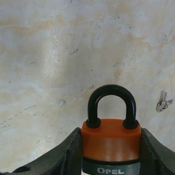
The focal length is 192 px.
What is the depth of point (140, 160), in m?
0.137
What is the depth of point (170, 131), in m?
0.424
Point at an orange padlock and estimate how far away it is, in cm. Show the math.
Location: (111, 146)
Edges: (81, 131), (141, 131)
Size in pixels = 141 − 81 = 60 px
True size ≈ 4.1 cm
Distance from the camera = focal length × true size / size in pixels = 192 × 4.1 / 60 = 13.1 cm
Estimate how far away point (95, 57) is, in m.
0.232
